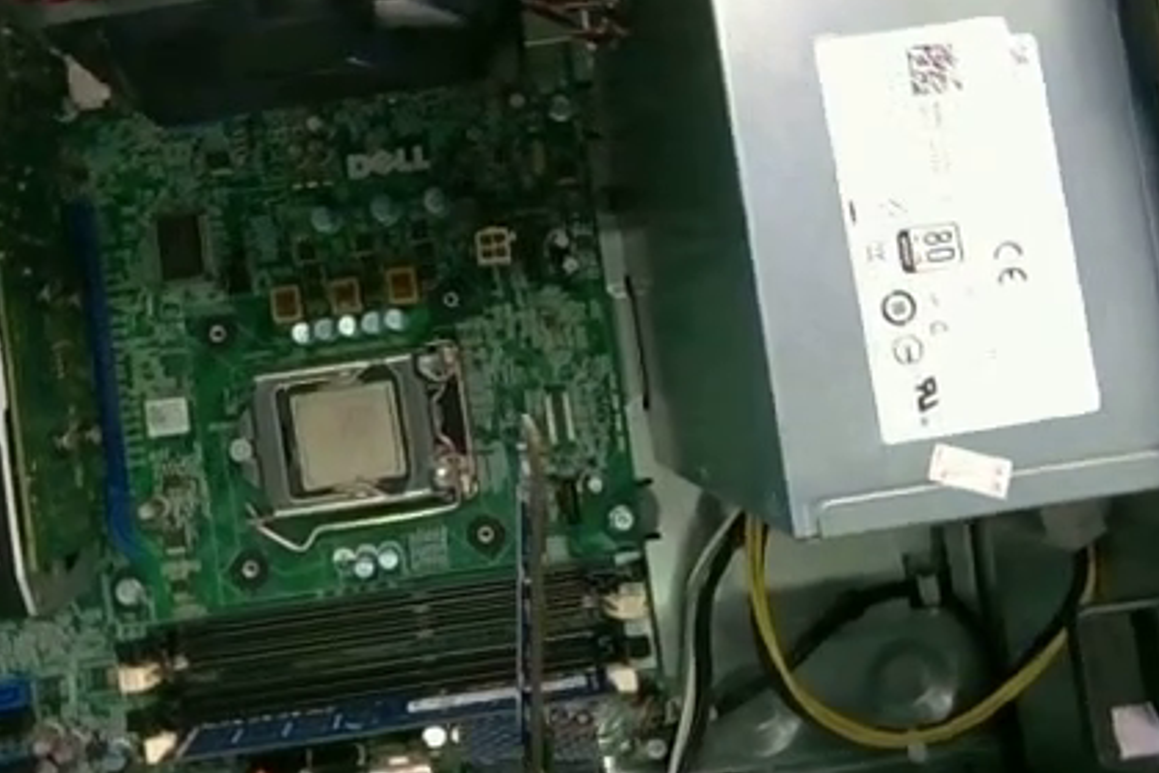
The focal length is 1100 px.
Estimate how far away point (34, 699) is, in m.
0.341
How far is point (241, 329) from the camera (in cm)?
34.8
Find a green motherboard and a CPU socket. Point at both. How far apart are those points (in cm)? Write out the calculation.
Green motherboard: at (280, 332), depth ≈ 34.8 cm
CPU socket: at (360, 443), depth ≈ 34.1 cm
Difference in the image plane ≈ 4.3 cm
Depth difference = 34.8 - 34.1 = 0.7 cm
Straight-line distance = √(difference in the image plane² + depth difference²) = √(4.3² + 0.7²) = 4.4 cm
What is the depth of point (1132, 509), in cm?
24.1
